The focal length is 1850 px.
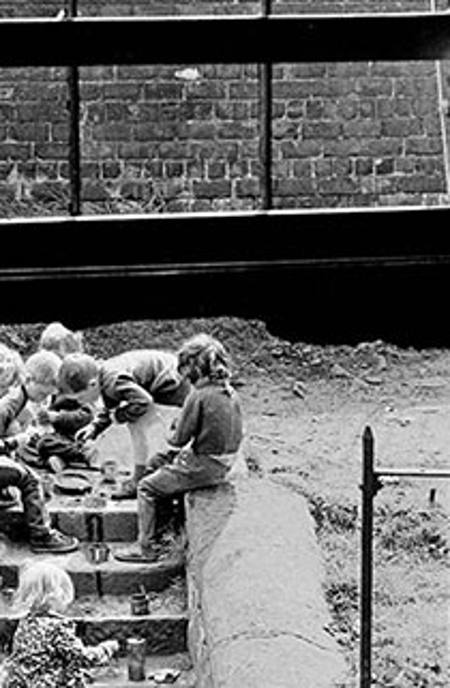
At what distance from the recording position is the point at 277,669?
6.75 m

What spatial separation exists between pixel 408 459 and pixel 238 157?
222 inches

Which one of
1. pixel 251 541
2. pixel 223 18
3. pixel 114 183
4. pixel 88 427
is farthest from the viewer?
pixel 88 427

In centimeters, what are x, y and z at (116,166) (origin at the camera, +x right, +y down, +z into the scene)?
(-32, -52, 544)

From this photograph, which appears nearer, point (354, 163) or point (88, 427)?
point (354, 163)

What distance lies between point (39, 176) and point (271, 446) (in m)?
5.05

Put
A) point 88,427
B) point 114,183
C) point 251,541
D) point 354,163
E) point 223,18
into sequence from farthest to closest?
point 88,427 > point 251,541 > point 114,183 > point 354,163 > point 223,18

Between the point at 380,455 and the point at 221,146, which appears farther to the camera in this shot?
the point at 380,455

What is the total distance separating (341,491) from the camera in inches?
428

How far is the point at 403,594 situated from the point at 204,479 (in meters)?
1.28

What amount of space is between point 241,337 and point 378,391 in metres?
1.11

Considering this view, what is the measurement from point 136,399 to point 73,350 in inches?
37.6

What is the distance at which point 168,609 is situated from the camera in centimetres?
898

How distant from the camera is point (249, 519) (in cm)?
897

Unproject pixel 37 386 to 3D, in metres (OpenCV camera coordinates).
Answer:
(-1.06, 0.24, 10.42)

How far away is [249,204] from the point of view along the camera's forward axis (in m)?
6.36

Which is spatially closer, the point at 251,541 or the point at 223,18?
the point at 223,18

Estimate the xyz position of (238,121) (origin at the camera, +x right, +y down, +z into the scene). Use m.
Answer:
(0.04, -0.63, 5.28)

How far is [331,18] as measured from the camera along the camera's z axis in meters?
3.71

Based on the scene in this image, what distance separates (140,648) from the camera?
838cm

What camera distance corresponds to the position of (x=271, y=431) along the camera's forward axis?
11.9 metres

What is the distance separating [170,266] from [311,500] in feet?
23.1

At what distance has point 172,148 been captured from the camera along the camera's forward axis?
5.05m
